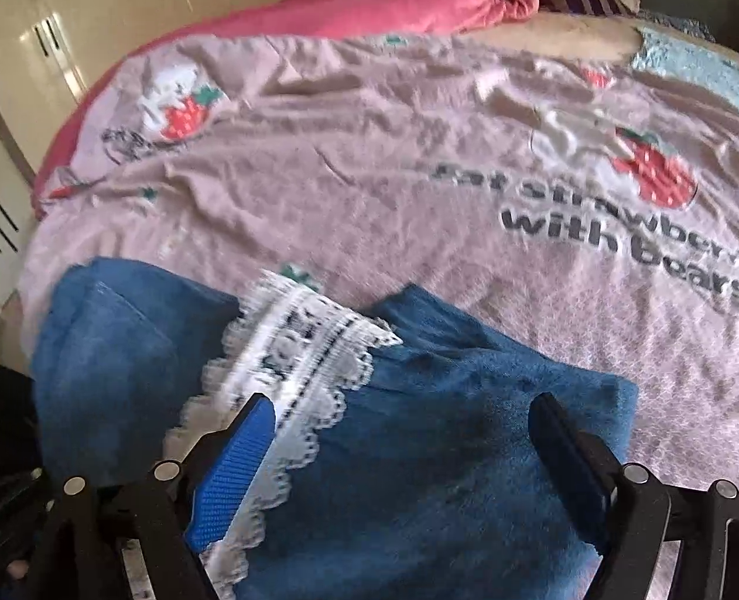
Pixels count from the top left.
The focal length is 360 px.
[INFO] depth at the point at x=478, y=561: 8.6 cm.
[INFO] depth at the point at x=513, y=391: 11.8 cm.
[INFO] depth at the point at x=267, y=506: 11.4 cm.
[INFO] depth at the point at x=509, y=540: 8.9 cm.
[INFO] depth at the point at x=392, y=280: 19.2 cm.
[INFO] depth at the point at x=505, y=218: 20.0 cm.
